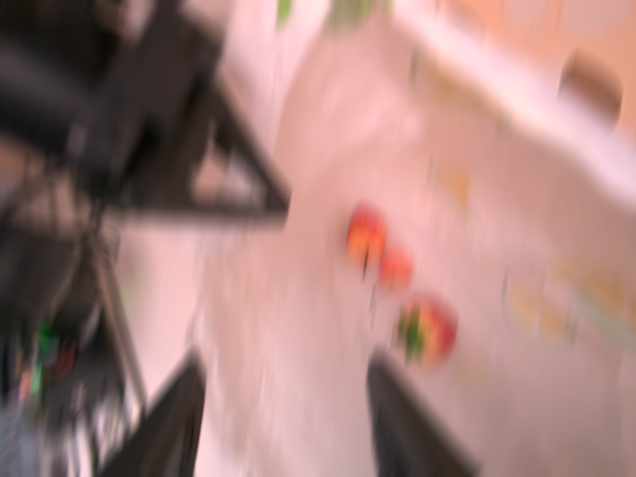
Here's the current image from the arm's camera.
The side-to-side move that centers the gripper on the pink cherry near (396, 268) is 13.8 centimeters right.
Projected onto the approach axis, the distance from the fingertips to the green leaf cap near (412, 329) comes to 16.1 centimeters.
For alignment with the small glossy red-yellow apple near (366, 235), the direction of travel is right.
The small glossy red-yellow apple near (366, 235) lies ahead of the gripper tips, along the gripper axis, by 25.6 centimeters.
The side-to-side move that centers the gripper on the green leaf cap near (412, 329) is 13.4 centimeters right.
